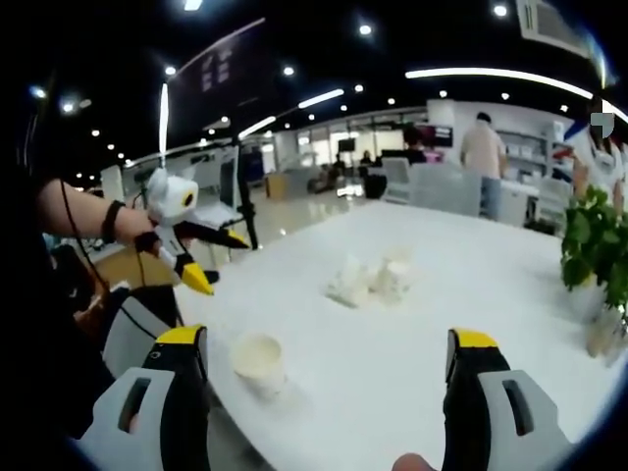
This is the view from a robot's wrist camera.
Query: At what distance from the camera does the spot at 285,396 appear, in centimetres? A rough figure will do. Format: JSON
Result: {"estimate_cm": 25}
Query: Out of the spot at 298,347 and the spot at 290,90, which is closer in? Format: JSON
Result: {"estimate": "spot at 298,347"}
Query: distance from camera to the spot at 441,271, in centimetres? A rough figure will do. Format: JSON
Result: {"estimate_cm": 52}
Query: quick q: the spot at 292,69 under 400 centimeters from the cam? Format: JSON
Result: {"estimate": true}
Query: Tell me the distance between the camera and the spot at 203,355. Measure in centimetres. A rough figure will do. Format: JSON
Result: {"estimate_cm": 8}
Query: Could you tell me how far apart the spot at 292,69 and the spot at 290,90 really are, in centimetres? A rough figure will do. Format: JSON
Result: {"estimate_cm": 163}
